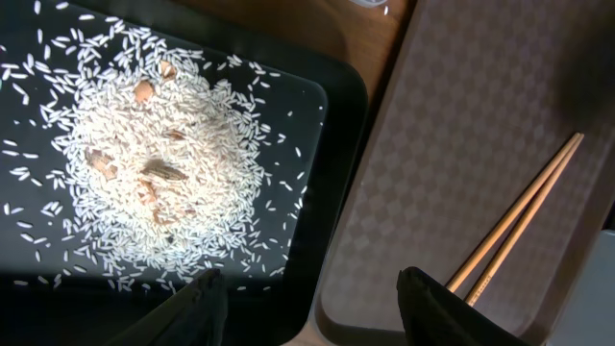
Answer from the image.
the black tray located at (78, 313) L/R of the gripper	left
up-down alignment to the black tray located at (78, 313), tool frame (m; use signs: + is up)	-0.085
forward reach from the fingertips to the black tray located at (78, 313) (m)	0.058
